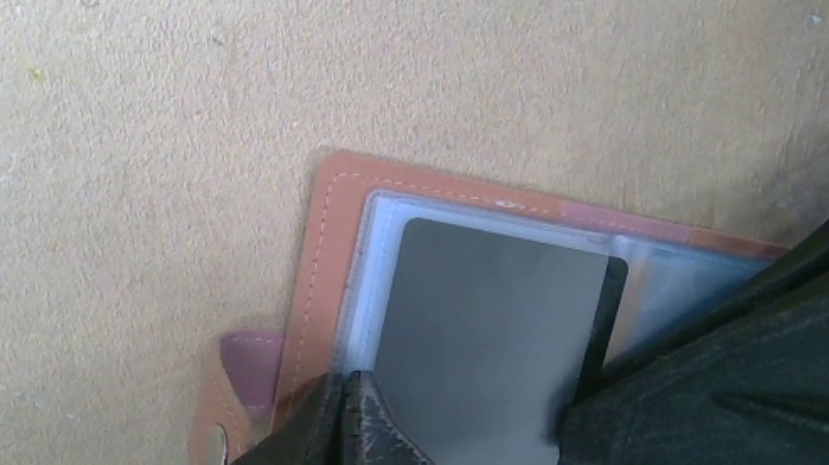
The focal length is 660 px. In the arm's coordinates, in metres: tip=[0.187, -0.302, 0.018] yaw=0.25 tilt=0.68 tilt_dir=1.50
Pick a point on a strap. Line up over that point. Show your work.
Strap: at (240, 390)
Where the gripper would land: (337, 374)
Error right in the picture: about -0.022 m
Error up in the picture: about -0.003 m
Picture right, in the arm's axes = (cos(yaw), sin(yaw)) = (cos(0.25), sin(0.25)) = (0.969, 0.247)
Picture up, in the arm's axes = (-sin(yaw), cos(yaw)) = (-0.247, 0.969)
Move = error right * picture right + error up * picture up = -0.022 * (0.969, 0.247) + (-0.003) * (-0.247, 0.969) = (-0.021, -0.008) m
Goal = tip + move = (0.187, -0.302) + (-0.021, -0.008) = (0.166, -0.310) m
Distance to move = sqrt((-0.021)^2 + (-0.008)^2) = 0.022 m
Lined up before moving (within 0.02 m)? 0.022 >= 0.02, so no
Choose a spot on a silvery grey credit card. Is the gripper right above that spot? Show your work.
Silvery grey credit card: at (482, 354)
Where the gripper would land: (337, 374)
Error right in the picture: about 0.035 m
Error up in the picture: about 0.003 m
Picture right, in the arm's axes = (cos(yaw), sin(yaw)) = (cos(0.25), sin(0.25)) = (0.969, 0.247)
Picture up, in the arm's axes = (-sin(yaw), cos(yaw)) = (-0.247, 0.969)
Move = error right * picture right + error up * picture up = 0.035 * (0.969, 0.247) + 0.003 * (-0.247, 0.969) = (0.033, 0.012) m
Goal = tip + move = (0.187, -0.302) + (0.033, 0.012) = (0.220, -0.290) m
Distance to move = sqrt(0.033^2 + 0.012^2) = 0.035 m
Lined up (within 0.02 m)? 0.035 >= 0.02, so no
